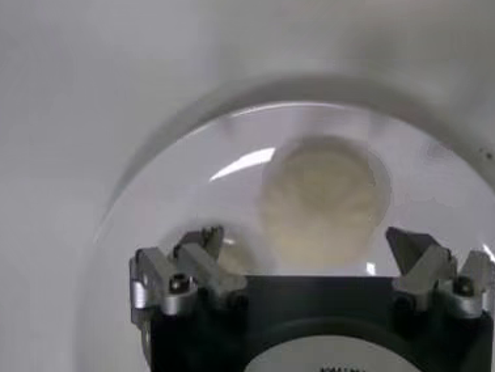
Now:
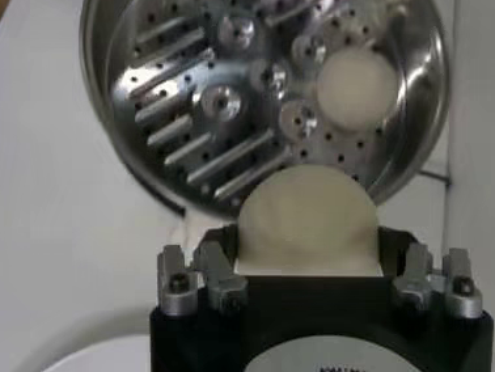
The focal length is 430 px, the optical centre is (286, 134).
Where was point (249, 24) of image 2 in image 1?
out of view
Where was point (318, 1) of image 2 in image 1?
out of view
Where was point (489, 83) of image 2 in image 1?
out of view
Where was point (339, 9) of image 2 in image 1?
out of view
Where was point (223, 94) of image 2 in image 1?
out of view
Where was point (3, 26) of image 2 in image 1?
out of view
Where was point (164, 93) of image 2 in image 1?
out of view
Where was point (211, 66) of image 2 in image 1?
out of view
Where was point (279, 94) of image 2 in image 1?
out of view
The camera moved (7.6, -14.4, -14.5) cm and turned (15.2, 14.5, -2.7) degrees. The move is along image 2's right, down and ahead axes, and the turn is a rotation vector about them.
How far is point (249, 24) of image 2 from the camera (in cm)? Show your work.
Match in image 1: out of view, so can't triangulate
Depth ≈ 41.3 cm
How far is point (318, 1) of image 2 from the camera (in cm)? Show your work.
Match in image 1: out of view, so can't triangulate
Depth ≈ 43.5 cm
